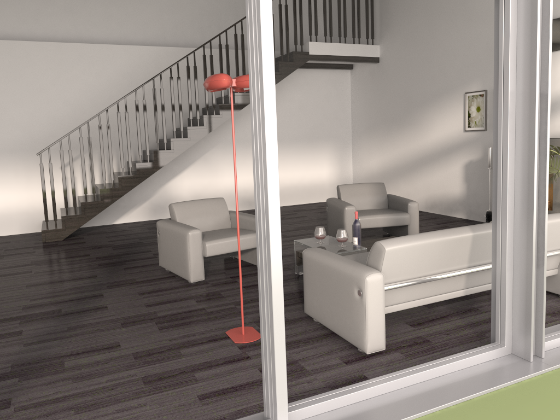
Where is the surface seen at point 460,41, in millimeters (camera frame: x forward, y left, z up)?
(7309, -2718, 2253)

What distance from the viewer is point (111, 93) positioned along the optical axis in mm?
8097

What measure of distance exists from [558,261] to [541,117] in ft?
5.36

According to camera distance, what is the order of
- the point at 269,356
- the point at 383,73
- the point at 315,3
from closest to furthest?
the point at 269,356 → the point at 315,3 → the point at 383,73

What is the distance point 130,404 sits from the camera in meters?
2.57

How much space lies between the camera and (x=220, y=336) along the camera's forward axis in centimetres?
342

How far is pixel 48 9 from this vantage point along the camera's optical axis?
8.48 m

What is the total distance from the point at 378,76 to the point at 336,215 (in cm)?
418

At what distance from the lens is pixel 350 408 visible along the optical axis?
2.42 metres

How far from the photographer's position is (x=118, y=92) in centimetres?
814

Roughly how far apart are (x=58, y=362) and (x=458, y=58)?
671cm

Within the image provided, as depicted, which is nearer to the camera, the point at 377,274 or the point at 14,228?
the point at 377,274

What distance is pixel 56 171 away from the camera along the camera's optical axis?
784cm

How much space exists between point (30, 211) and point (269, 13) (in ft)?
23.1

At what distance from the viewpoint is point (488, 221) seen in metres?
6.49

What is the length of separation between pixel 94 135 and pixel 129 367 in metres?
5.84

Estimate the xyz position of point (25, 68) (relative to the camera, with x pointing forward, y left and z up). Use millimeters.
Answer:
(7536, 3950, 1907)

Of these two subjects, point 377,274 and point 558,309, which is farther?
point 558,309

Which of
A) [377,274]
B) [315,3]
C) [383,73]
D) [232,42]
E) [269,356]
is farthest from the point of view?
[232,42]

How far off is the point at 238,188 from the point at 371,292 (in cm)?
643

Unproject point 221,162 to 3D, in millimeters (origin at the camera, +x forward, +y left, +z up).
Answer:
(9004, 1092, 541)

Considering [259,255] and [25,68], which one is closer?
[259,255]

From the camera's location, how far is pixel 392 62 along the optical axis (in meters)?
8.78
